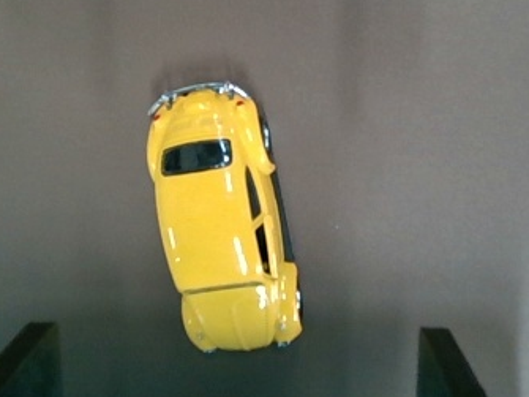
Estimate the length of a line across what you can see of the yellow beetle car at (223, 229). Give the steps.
True size ~ 10.4 cm
Endpoints: (195, 86), (248, 350)
Apparent size = sqrt((248 - 195)**2 + (350 - 86)**2) = 269 px
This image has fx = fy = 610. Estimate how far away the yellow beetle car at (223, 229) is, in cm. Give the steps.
Distance from the camera = focal length * true size / apparent size = 610 * 10.4 / 269 = 23.6 cm
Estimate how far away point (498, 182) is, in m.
0.237
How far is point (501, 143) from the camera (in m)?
0.234
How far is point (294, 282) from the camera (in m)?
0.243
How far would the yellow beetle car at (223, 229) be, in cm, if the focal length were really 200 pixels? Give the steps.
Distance from the camera = focal length * true size / apparent size = 200 * 10.4 / 269 = 7.7 cm
